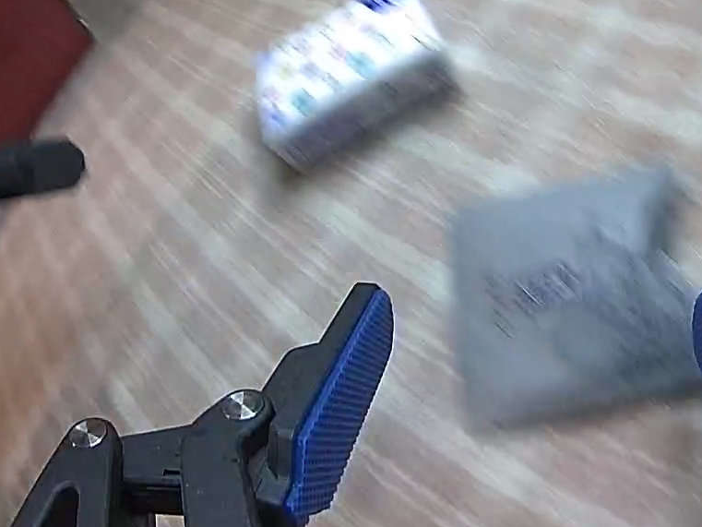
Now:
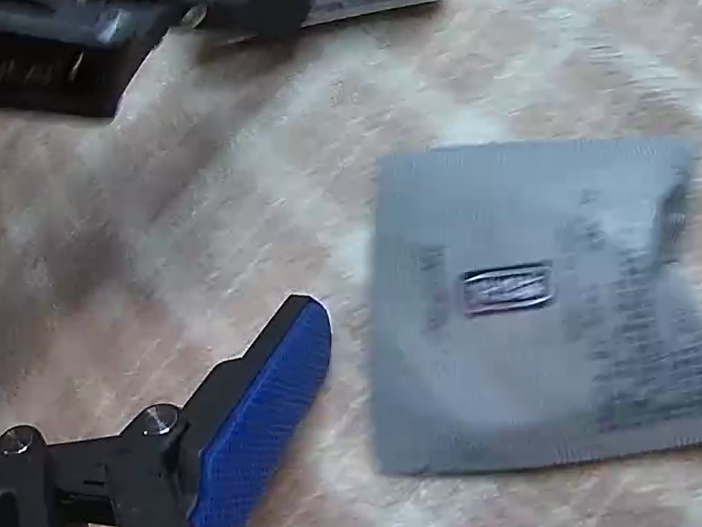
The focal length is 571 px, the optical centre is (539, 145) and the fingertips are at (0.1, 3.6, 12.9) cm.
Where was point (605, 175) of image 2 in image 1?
[599, 198]
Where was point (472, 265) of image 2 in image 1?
[519, 276]
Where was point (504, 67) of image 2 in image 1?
[522, 128]
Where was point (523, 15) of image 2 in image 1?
[530, 85]
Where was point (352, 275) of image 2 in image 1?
[437, 298]
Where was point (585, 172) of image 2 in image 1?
[584, 198]
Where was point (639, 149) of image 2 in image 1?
[620, 176]
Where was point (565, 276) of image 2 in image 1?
[583, 274]
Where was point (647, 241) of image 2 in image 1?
[636, 240]
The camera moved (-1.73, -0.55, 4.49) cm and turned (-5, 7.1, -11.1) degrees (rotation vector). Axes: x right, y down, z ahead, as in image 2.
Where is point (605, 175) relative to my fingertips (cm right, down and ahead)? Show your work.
Same point in image 1: (599, 198)
Lens distortion: small
Without the rotation = (599, 198) rotated by (5, -7.1, 11.1) degrees = (522, 152)
Disparity in x = 522 − 605 = -83 px
Pixels from centre = 522 − 539 = -17 px
Depth = (focal length × move right − pixels from centre × move ahead) ÷ disparity = (571 × (-1.73) − (-17) × 4.49) ÷ (-83) = (-987.83 − (-76.33)) ÷ (-83) = -911.5 ÷ (-83) = 11.0 cm
Right of the camera = (x − centre x) × depth ÷ focal length = (605 − 539) × 11.0 ÷ 571 = 1.3 cm
Down from the camera = (y − centre y) × depth ÷ focal length = (175 − 145) × 11.0 ÷ 571 = 0.6 cm
Offset = (right, down, depth) − fingertips = (1.3, 0.6, 11.0) − (0.1, 3.6, 12.9) = (1.2, -3.0, -1.9) cm
Would closing now pinch that exact spot? no
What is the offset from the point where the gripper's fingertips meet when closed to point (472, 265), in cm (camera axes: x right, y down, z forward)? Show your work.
Same point in image 1: (519, 276)
Lens distortion: small
Without the rotation = (519, 276) rotated by (5, -7.1, 11.1) degrees = (429, 213)
Disparity in y = 213 − 265 = -52 px
Pixels from centre = 213 − 145 = 68 px
Depth = (focal length × move down − pixels from centre × move ahead) ÷ disparity = (571 × (-0.55) − 68 × 4.49) ÷ (-52) = (-314.05 − 305.32) ÷ (-52) = -619.37 ÷ (-52) = 11.9 cm
Right of the camera = (x − centre x) × depth ÷ focal length = (472 − 539) × 11.9 ÷ 571 = -1.4 cm
Down from the camera = (y − centre y) × depth ÷ focal length = (265 − 145) × 11.9 ÷ 571 = 2.5 cm
Offset = (right, down, depth) − fingertips = (-1.4, 2.5, 11.9) − (0.1, 3.6, 12.9) = (-1.5, -1.1, -1.0) cm
Would closing now pinch that exact spot? maybe
